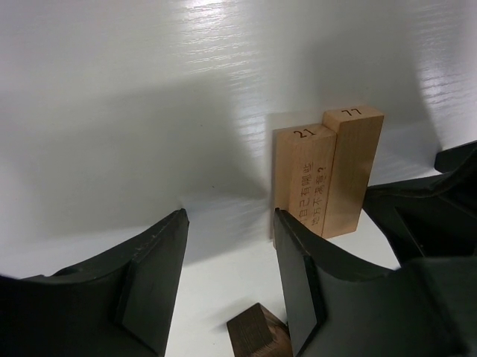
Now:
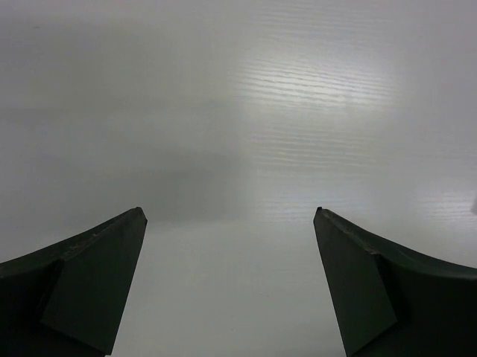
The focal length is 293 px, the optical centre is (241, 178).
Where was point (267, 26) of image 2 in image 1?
out of view
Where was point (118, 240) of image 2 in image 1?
on the gripper
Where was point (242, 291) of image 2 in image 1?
out of view
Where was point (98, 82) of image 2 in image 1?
out of view
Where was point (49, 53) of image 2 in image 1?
out of view
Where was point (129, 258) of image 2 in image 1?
on the gripper
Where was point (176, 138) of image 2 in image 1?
out of view
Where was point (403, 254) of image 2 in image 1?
on the gripper
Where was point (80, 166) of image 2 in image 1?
out of view
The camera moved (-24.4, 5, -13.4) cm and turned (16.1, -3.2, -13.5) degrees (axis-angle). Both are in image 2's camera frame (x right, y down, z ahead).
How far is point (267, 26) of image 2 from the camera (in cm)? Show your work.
Same point in image 1: out of view, so can't triangulate
Depth by eye: about 21.1 cm
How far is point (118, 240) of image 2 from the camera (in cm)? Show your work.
Same point in image 1: it moves with the camera, so can't triangulate
Depth by eye: about 11.6 cm
